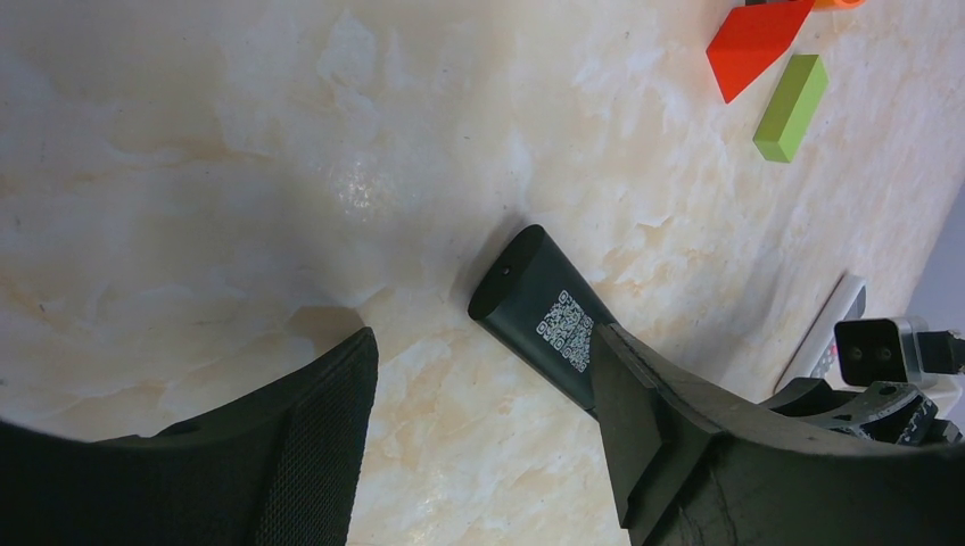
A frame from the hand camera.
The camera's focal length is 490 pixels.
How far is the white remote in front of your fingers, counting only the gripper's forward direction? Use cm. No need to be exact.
13 centimetres
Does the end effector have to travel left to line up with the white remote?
no
